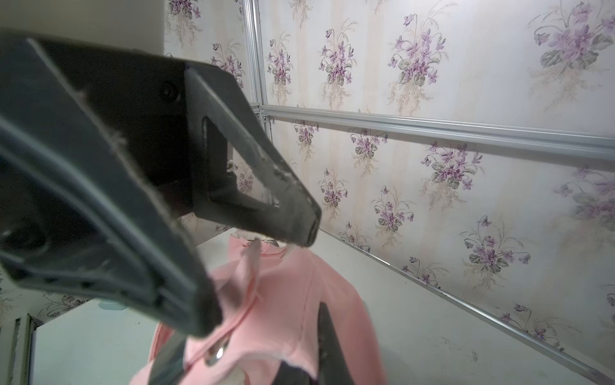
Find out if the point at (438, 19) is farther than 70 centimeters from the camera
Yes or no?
No.

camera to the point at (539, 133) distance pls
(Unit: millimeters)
353 millimeters.

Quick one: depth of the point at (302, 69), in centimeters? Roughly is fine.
68 centimeters.

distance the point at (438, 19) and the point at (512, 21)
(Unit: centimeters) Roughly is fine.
12 centimeters.

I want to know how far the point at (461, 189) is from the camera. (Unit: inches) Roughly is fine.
20 inches.

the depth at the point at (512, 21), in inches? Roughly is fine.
14 inches.

